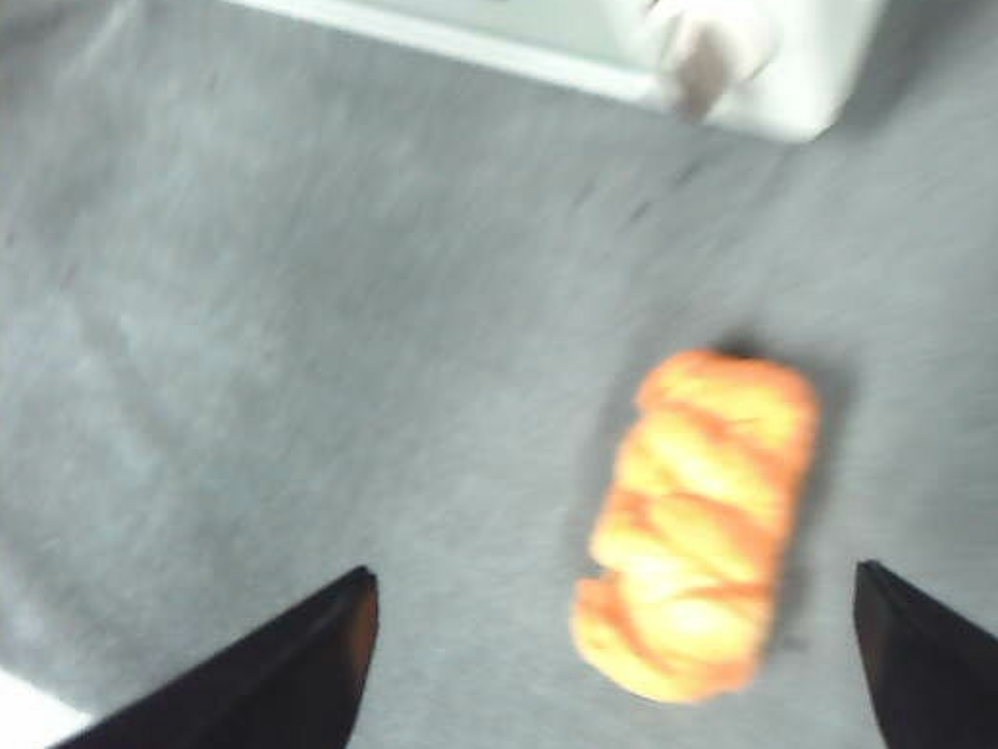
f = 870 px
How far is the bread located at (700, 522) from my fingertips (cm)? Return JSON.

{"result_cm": 14.2}

